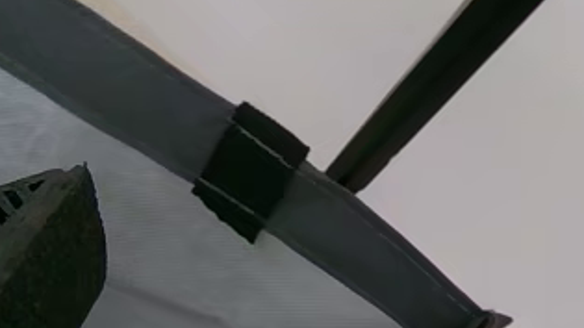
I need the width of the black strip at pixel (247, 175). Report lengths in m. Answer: 0.026 meters
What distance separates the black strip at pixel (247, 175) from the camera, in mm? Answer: 226 millimeters
